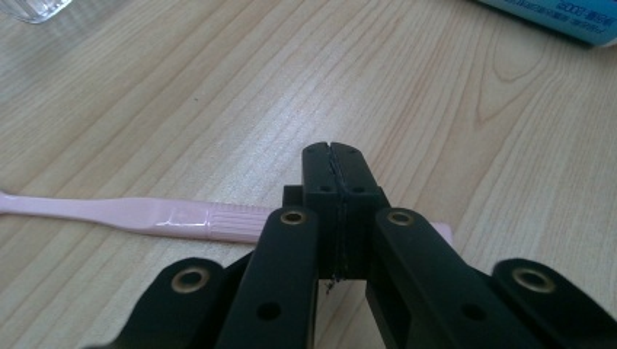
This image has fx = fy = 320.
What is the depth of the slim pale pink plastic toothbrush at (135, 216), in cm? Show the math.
Real size ≈ 1.2 cm
Edges: (134, 231), (137, 197)
Size in pixels = √((137 - 134)² + (231 - 197)²) = 34 px
Depth = focal length × real size / size in pixels = 320 × 1.2 / 34 = 11.3 cm
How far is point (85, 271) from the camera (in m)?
0.105
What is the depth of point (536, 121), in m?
0.142
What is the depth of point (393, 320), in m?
0.070
